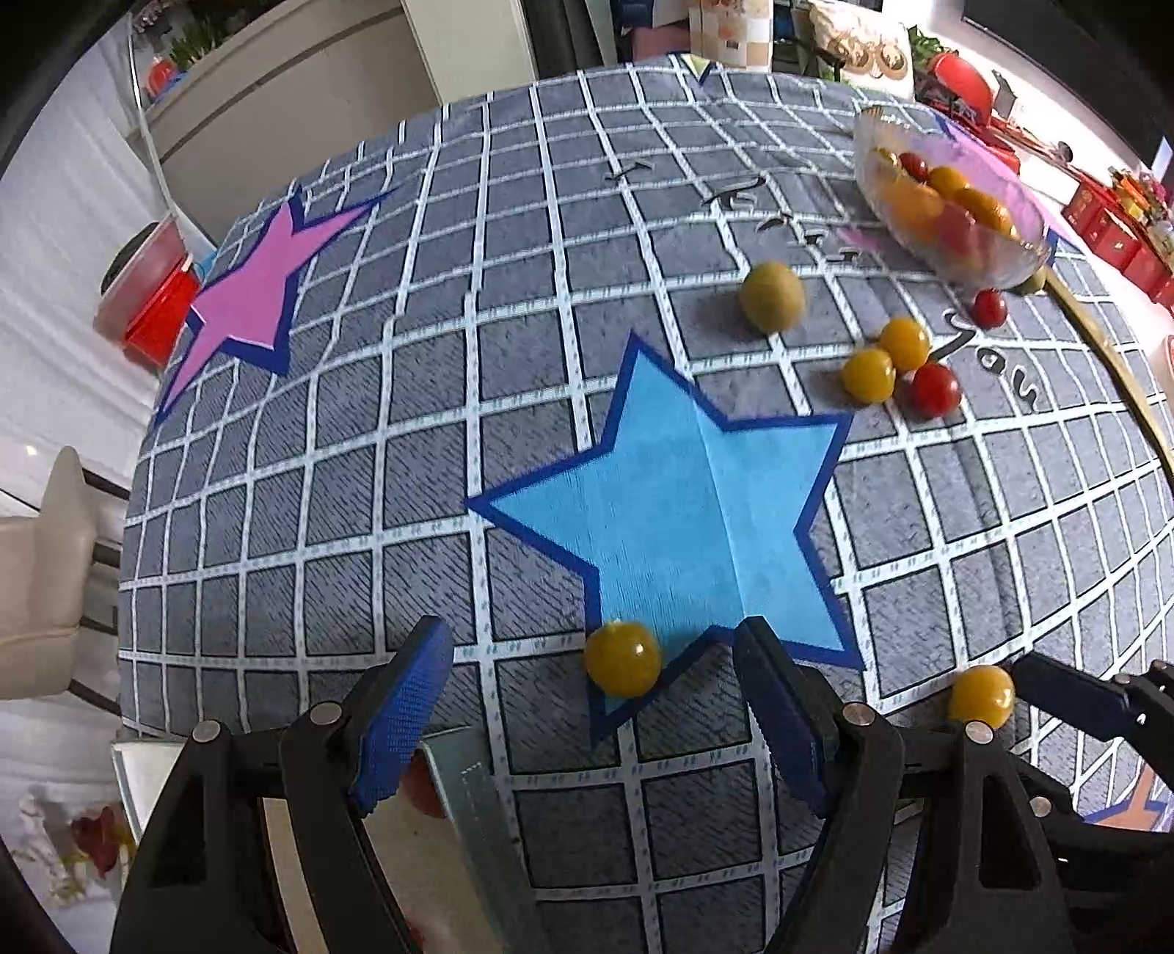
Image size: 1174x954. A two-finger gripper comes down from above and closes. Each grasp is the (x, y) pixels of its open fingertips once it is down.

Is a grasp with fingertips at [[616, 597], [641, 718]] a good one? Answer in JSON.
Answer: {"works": true}

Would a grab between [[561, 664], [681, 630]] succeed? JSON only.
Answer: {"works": true}

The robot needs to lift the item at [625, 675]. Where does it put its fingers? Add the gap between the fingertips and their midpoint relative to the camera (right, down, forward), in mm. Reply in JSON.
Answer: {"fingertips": [[594, 591], [652, 729]], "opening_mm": 45, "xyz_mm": [9, 46, 125]}

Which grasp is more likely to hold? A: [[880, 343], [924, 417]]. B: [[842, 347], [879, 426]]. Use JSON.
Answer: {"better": "B", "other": "misses"}

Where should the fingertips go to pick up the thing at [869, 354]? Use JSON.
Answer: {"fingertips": [[820, 351], [908, 421]]}

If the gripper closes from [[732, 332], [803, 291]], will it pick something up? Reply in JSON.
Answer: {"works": true}

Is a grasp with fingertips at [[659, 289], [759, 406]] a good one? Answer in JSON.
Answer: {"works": false, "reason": "misses"}

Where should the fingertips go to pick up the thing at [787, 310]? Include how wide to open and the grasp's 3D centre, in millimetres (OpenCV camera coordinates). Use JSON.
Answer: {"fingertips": [[712, 291], [825, 330]], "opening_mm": 47, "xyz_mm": [69, -74, 156]}

